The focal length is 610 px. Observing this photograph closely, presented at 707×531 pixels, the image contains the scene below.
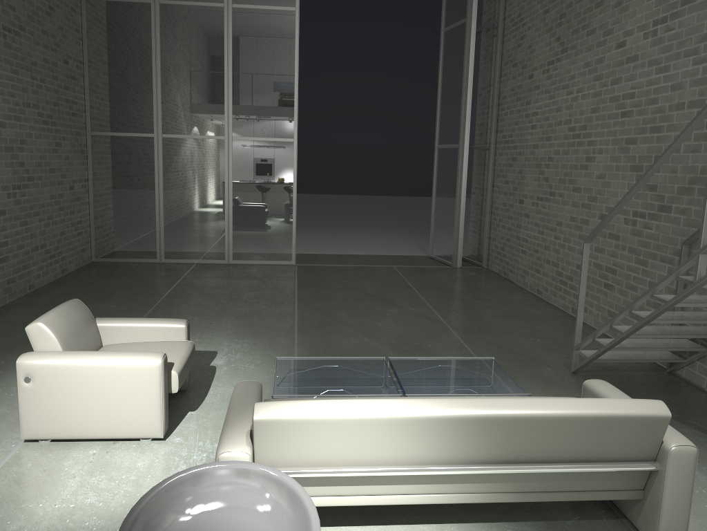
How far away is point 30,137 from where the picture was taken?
749 cm

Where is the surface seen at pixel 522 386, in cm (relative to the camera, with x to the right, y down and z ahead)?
(133, 95, 482)

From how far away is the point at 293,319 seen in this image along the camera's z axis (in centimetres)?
666

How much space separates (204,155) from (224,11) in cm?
220

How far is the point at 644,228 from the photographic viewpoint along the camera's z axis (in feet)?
18.9

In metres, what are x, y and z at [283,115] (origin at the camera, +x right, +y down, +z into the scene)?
(-1.11, -2.37, 9.67)

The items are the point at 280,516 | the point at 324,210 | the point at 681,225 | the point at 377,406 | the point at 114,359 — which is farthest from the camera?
the point at 324,210

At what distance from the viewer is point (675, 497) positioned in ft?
8.86

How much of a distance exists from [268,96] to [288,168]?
45.3 inches

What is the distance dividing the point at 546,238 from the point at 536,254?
372 millimetres

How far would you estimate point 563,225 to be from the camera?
750cm

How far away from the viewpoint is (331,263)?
1038 cm

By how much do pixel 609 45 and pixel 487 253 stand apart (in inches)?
175

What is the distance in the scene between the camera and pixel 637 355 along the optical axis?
5.10 meters

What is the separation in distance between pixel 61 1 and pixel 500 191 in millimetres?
6948

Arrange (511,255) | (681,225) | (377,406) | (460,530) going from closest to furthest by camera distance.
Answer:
(377,406), (460,530), (681,225), (511,255)

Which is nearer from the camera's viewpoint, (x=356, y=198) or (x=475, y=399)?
(x=475, y=399)

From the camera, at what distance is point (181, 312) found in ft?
22.2

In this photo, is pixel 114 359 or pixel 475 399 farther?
pixel 114 359

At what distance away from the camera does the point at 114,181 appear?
378 inches

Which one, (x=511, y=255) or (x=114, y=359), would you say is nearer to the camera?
(x=114, y=359)

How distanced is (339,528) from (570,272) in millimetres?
5250

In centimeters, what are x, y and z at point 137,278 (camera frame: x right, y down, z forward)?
(-302, 19, 855)
